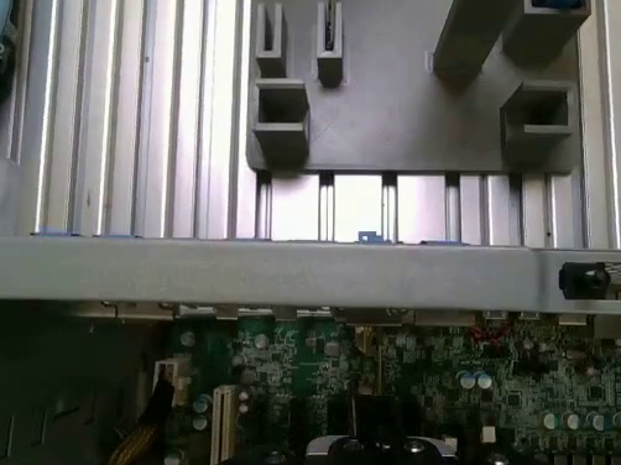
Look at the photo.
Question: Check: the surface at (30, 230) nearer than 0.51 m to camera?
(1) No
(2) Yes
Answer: 2

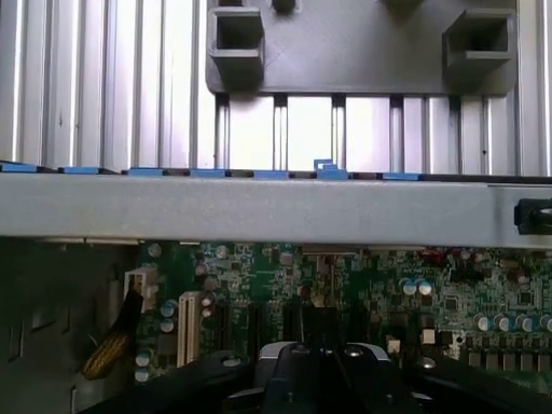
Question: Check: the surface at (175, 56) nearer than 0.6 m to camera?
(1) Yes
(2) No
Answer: 1

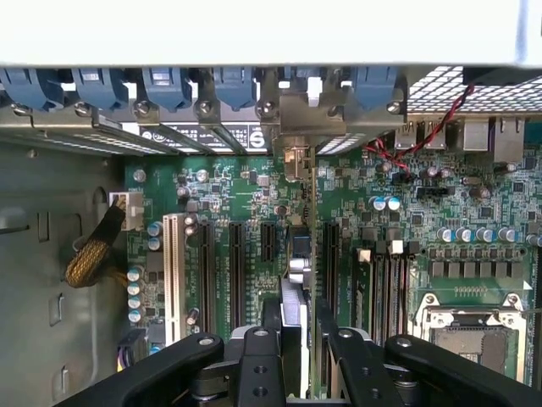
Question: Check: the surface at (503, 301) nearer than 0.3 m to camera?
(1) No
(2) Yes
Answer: 2

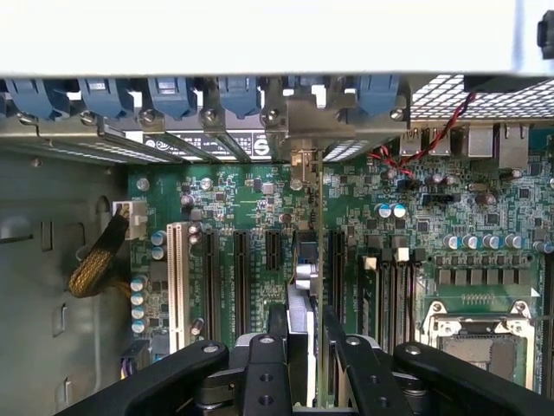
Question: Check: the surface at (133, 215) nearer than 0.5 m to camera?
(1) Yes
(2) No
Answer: 1

